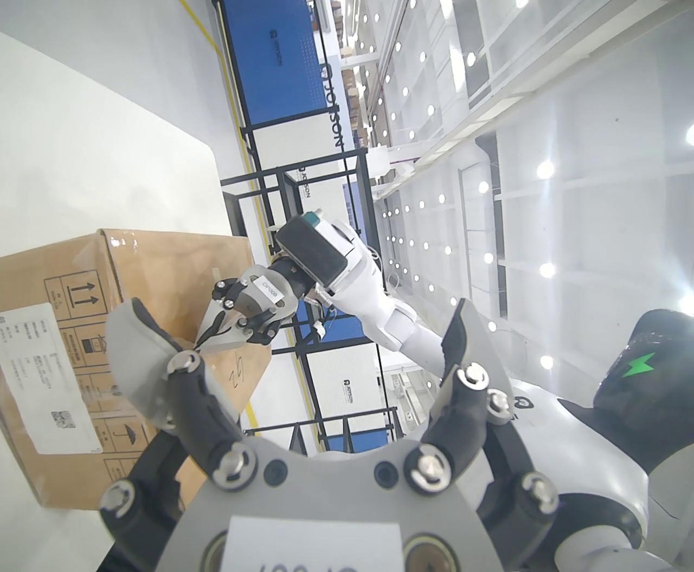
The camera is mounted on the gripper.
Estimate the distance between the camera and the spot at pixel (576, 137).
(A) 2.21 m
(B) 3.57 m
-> B
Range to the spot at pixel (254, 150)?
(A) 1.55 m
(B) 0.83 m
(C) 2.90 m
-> C
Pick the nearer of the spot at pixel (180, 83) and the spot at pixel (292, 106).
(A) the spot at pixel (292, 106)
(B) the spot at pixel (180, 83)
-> B
